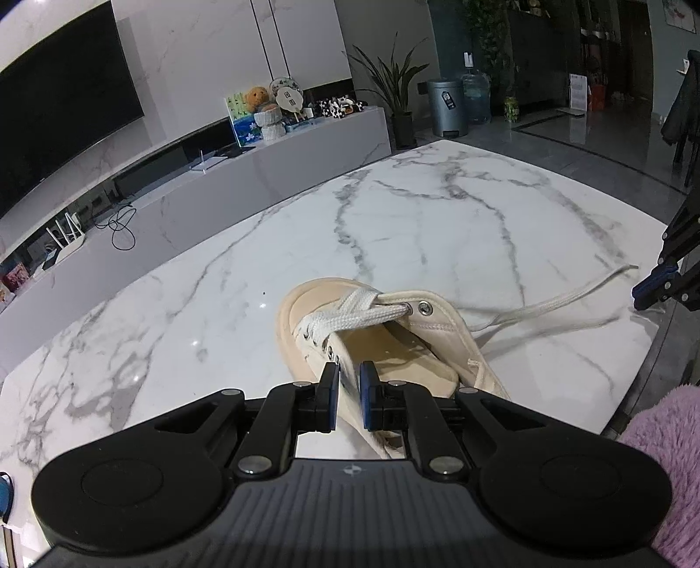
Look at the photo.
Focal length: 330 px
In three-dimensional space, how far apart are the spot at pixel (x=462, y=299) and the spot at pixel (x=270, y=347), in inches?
~7.9 inches

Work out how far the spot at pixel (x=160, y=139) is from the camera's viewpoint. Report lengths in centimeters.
Around 133.8 centimeters.

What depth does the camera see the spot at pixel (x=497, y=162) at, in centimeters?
Close to 56.2 centimeters.

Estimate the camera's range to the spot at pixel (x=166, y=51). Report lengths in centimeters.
109.5 centimeters or so.

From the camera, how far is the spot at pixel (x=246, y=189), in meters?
1.490 meters from the camera.

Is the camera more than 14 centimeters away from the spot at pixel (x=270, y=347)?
yes

